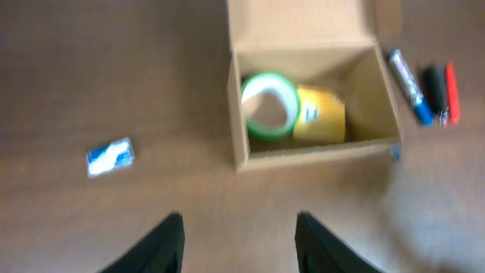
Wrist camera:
In this picture, the yellow spiral notebook is left of the gripper or right?
Answer:
Right.
In this picture, the blue-capped marker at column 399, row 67 is left of the gripper or right?
Answer:
Right.
In this picture, the tape roll is left of the gripper or right?
Answer:
Right.
What's the forward offset of the tape roll from the fingertips along the tool axis (centimetres)?
Answer:
28.4 centimetres.
Tell me the along-axis distance from the gripper's tips to the blue-capped marker. I need it in centimetres.
Answer:
36.0 centimetres.
Advance the TCP 20 centimetres along its approach direction: would it remain short of the yellow spiral notebook? Answer yes or no.
Answer:
Yes.
